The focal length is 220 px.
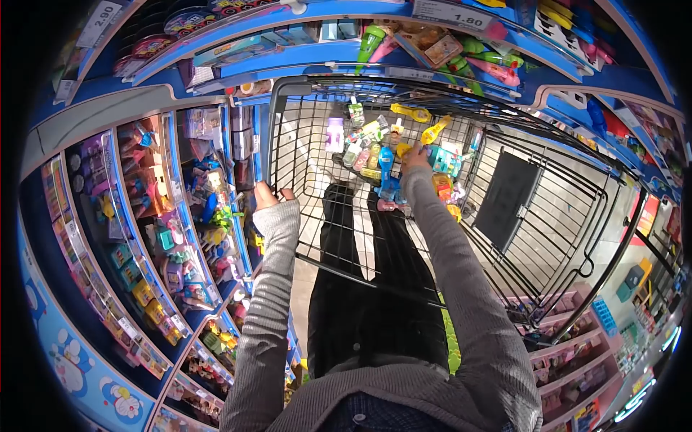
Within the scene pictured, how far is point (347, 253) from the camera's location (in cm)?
110.0

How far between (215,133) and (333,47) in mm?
584

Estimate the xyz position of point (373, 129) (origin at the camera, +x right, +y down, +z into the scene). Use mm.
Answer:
(42, -259, 612)

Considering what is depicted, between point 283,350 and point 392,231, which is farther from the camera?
point 392,231

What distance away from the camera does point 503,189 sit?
1.748 feet

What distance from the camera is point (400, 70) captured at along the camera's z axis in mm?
375

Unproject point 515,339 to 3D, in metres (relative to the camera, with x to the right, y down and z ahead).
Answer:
(0.188, 0.146, 0.186)

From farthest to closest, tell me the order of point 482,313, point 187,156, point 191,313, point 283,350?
point 191,313 → point 187,156 → point 283,350 → point 482,313

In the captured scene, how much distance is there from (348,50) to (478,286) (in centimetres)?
50.7

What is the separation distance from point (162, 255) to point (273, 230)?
66.1 cm

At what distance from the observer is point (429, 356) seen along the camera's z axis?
0.361 m

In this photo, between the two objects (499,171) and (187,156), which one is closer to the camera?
(499,171)

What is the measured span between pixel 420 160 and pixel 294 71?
392 millimetres

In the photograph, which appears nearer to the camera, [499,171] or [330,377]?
[330,377]

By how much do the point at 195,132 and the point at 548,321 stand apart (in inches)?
95.23

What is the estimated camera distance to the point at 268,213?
0.386 m

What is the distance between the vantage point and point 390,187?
68.9 centimetres

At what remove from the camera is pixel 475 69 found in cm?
37.0

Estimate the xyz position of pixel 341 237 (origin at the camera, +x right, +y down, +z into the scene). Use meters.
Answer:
(-0.090, 0.100, 1.137)

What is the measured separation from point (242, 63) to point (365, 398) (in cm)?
68.6

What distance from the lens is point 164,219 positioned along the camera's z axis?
1.837 ft

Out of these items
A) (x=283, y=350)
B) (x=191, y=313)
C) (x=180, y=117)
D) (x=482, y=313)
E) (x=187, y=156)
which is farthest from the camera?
(x=191, y=313)

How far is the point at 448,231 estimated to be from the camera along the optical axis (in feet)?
1.271
